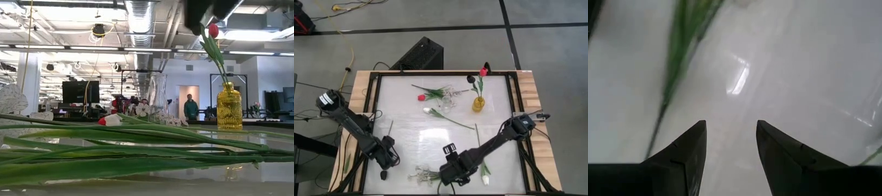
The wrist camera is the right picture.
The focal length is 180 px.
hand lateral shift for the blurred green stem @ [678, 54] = Left: 5 cm
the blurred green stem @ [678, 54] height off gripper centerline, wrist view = Up: 3 cm
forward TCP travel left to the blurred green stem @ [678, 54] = 11 cm
